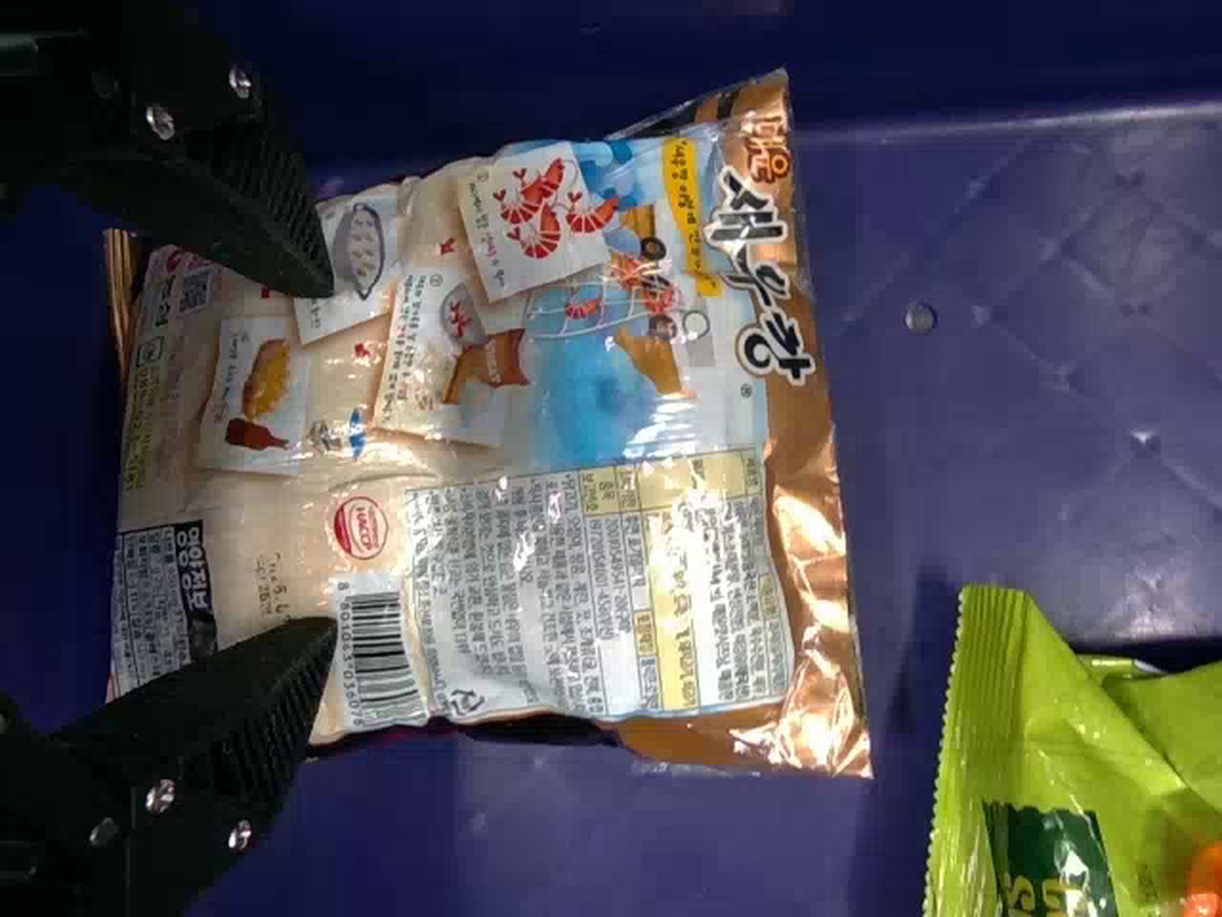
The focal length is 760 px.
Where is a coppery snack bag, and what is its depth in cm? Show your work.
Position in the image: (537, 457)
Edge pixels: (123, 505), (828, 424)
Size in the image = sqrt((828 - 123)**2 + (505 - 424)**2) = 710 px
Physical size ~ 15.5 cm
Distance from the camera = focal length * physical size / size in the image = 760 * 15.5 / 710 = 16.6 cm
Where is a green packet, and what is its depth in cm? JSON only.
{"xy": [1079, 765], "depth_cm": 15.7}
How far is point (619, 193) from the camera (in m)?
0.159
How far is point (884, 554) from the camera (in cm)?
20.0
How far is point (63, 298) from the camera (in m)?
0.206
